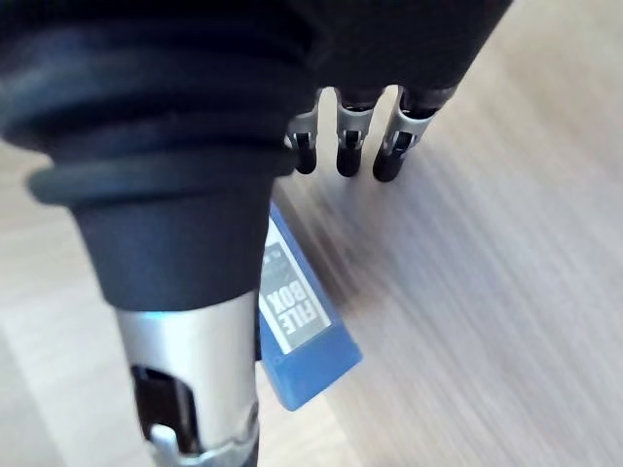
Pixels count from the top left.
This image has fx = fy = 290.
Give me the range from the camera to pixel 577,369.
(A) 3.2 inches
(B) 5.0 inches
(B) 5.0 inches
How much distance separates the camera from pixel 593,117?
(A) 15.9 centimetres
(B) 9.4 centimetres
(B) 9.4 centimetres
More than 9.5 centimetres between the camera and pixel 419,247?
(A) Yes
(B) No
(A) Yes
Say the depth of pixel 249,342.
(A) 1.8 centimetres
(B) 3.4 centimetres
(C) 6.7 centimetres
(C) 6.7 centimetres
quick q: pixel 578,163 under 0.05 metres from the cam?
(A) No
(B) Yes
(A) No
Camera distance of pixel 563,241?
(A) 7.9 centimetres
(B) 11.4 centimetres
(B) 11.4 centimetres
